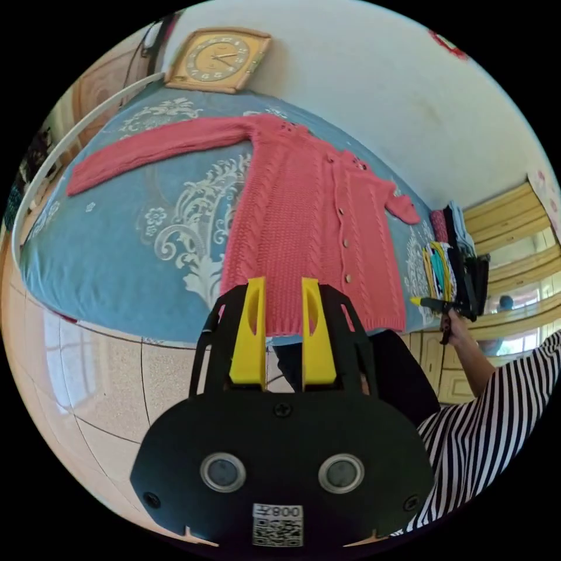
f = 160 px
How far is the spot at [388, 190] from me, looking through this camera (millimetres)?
479 millimetres
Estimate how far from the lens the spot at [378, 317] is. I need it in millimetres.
347 millimetres
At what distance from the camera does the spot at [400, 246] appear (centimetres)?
50.4 centimetres
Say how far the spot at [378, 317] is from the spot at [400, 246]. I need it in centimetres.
33.8 centimetres
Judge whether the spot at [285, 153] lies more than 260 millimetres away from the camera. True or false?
true
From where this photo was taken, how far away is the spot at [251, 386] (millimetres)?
61 millimetres
